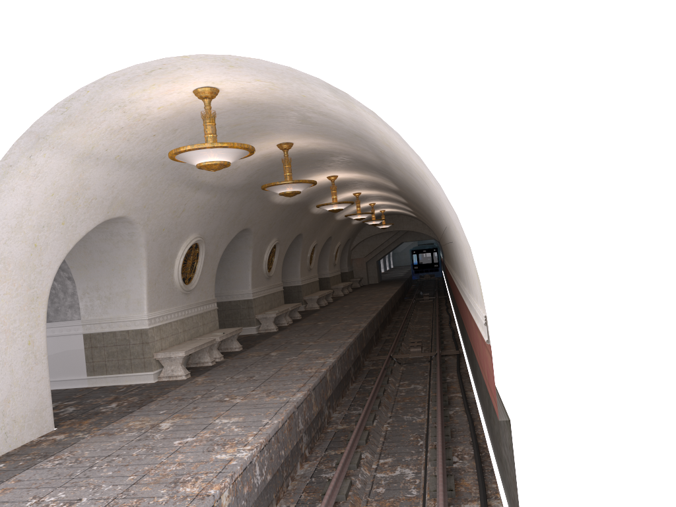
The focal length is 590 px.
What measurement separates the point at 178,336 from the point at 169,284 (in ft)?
3.54

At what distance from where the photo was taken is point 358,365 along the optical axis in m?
14.6

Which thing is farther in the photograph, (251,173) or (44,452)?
(251,173)

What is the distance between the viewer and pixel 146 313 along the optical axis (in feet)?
34.4

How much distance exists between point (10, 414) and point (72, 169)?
305cm

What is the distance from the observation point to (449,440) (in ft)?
28.8

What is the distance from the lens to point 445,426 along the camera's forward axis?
9251 millimetres

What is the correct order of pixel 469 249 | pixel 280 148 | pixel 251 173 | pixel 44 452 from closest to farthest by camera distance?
1. pixel 469 249
2. pixel 44 452
3. pixel 280 148
4. pixel 251 173

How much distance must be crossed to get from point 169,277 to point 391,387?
5.33 m

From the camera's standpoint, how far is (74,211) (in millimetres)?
7762

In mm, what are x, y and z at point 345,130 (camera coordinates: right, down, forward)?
(108, -1757, 8356)

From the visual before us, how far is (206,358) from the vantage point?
1170 centimetres

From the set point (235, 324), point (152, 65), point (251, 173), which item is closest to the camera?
point (152, 65)

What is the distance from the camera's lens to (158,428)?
728 centimetres

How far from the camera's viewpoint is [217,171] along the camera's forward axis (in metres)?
10.6

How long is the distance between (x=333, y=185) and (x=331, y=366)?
20.1ft

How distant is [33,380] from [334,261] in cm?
2230

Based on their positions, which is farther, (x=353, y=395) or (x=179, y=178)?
(x=353, y=395)

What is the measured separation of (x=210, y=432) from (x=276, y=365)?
13.3 ft

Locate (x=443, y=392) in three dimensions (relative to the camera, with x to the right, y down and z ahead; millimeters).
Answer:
(2112, 2787, 11740)

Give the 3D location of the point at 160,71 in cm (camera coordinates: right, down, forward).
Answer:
(-184, -189, 608)

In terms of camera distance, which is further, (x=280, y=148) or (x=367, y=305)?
(x=367, y=305)

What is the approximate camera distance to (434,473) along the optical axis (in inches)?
300
